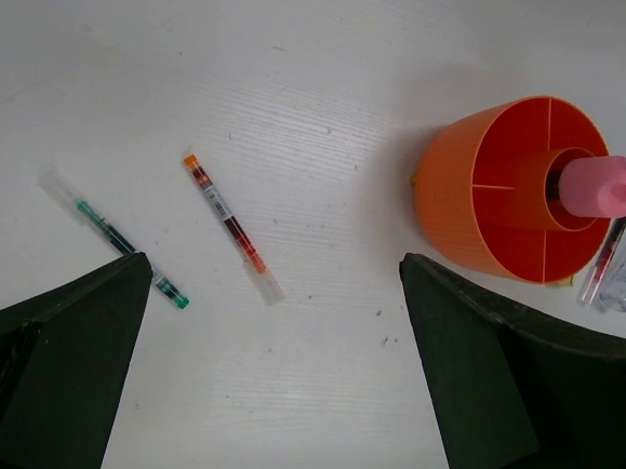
Question: How far off are the gripper fingertips from the round orange organiser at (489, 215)?
Answer: Looks like 26.1 centimeters.

Question: In this image, is the pink cap less than 30 centimeters from the tips of the fingers?
Answer: Yes.

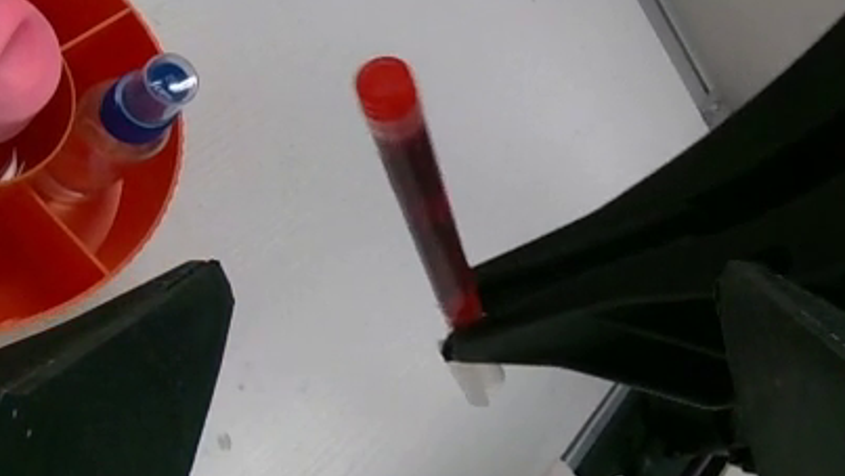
Question: How far off are the gripper fingertips from the blue-capped bottle?
Answer: Looks like 16.8 centimeters.

Question: In this image, is the red pen less than 9.1 centimeters from the tips of the fingers?
Answer: Yes.

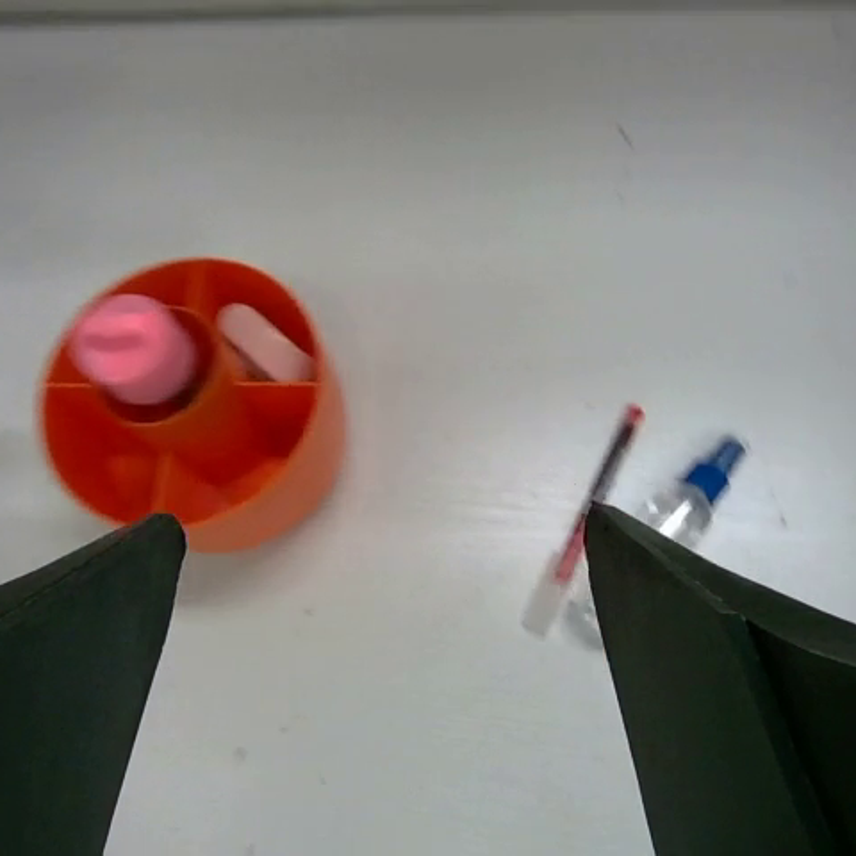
Question: How far off are the gripper fingertips from the blue-capped bottle at (678, 512)?
Answer: Looks like 29.2 centimeters.

Question: In this image, is the orange organiser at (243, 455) less than 10 centimeters from the tips of the fingers?
Answer: No.

